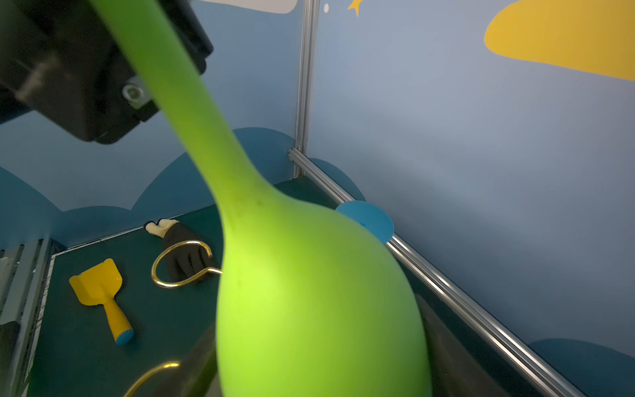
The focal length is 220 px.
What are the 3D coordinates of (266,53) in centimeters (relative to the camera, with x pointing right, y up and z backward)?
(-15.2, 40.6, -64.0)

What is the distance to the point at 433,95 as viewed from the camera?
44.5 cm

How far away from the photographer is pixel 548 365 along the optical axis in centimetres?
40.7

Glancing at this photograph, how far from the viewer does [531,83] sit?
1.078ft

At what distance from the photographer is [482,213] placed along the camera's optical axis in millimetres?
440

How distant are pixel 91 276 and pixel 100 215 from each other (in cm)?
20.0

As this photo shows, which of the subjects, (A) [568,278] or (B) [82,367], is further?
(B) [82,367]

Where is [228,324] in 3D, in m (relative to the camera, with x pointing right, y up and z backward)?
(-0.024, -0.031, -0.063)

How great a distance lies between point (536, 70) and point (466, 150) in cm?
14.8

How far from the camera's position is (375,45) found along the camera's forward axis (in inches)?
20.23

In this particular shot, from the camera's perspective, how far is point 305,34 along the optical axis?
2.176 feet

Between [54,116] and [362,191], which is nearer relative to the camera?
[54,116]

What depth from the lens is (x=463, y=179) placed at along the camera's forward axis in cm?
44.7

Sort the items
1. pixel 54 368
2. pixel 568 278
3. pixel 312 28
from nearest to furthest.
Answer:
pixel 568 278
pixel 54 368
pixel 312 28

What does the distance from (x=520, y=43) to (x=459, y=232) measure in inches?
13.08

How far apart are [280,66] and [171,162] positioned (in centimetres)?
43.1

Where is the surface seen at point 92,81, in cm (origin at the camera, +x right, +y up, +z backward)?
(-8.3, 4.1, -8.1)

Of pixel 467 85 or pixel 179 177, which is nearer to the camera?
pixel 467 85

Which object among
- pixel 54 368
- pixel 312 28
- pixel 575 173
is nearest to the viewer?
pixel 575 173

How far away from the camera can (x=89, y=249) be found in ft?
1.86

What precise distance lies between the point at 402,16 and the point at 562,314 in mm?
596

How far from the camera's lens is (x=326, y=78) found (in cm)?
67.9

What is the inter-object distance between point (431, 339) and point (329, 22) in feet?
2.44
